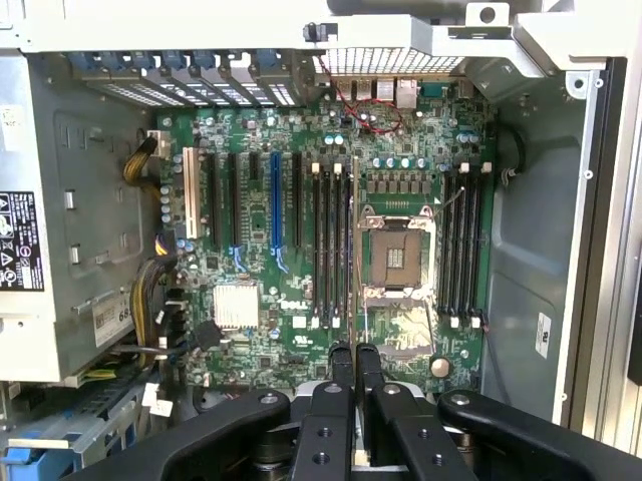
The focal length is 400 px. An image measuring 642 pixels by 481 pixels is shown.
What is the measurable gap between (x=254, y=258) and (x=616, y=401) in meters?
0.302

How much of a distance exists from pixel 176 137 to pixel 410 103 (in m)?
0.221

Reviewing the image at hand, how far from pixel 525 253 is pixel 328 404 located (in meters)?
0.267

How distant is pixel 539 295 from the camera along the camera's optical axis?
0.947 ft

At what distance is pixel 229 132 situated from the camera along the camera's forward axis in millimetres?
377

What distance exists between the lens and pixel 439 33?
0.229 meters

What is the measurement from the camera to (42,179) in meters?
0.245

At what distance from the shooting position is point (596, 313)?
0.227m

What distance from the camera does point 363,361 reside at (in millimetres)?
139

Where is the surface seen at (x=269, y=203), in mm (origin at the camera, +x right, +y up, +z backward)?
(-50, 40, -385)

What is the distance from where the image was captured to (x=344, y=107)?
36.6 cm

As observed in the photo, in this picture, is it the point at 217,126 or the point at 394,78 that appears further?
the point at 217,126

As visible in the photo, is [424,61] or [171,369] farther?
[171,369]

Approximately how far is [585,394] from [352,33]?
25.2 cm

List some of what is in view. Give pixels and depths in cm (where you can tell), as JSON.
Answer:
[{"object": "ram", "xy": [354, 251]}, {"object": "motherboard", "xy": [251, 330], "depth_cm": 40.6}, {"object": "empty processor socket", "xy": [396, 255], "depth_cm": 38.6}]

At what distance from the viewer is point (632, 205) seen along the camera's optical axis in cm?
21.4

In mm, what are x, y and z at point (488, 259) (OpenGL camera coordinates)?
(163, -14, -383)

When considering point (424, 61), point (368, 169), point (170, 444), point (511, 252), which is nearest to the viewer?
point (170, 444)
